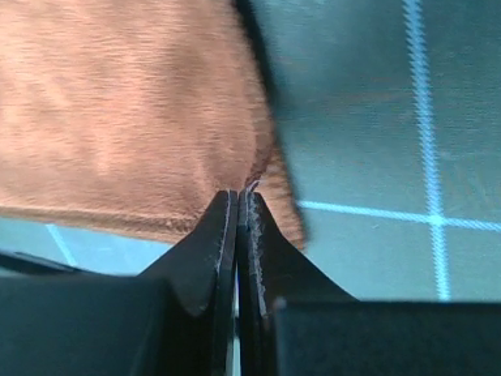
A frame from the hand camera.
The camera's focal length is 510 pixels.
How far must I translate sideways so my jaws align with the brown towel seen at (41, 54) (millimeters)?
75 to the left
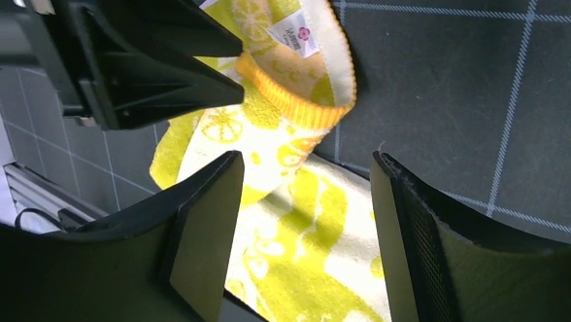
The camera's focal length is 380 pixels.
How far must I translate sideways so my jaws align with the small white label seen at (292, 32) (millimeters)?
11 to the left
